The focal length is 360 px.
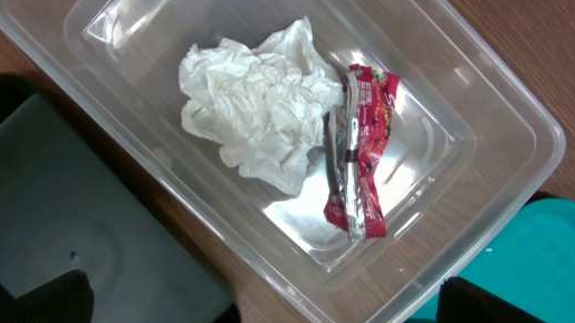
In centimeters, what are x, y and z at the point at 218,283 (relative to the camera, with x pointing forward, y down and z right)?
(31.0, 10.5, -6.0)

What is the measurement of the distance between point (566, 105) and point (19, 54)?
0.47 metres

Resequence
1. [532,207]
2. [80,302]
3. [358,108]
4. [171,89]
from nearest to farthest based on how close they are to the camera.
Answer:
1. [80,302]
2. [358,108]
3. [171,89]
4. [532,207]

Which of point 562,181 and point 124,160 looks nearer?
point 124,160

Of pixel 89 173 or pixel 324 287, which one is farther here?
pixel 324 287

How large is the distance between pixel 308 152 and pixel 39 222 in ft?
0.79

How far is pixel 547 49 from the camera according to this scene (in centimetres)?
32.4

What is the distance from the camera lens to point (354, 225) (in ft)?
0.94

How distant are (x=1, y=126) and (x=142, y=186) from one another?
0.418 feet

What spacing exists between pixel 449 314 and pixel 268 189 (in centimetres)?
22.8

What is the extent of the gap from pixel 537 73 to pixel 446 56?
0.428 feet

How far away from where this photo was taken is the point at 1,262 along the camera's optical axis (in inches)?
11.89

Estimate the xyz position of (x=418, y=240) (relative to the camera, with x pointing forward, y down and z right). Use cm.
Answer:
(32.8, 7.1, 11.6)

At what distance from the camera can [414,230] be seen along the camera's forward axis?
327 mm

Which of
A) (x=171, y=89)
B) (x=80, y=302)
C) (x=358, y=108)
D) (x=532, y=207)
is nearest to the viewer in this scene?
(x=80, y=302)

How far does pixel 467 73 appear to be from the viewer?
0.24m

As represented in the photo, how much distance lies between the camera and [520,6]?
12.58 inches

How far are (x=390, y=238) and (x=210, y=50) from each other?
0.717 ft

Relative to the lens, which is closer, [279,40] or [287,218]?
[279,40]

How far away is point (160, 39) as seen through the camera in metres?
0.29

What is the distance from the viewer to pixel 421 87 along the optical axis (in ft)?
1.02

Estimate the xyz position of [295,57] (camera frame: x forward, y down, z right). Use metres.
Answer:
(0.271, -0.077, 0.005)

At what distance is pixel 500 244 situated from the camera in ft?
1.08
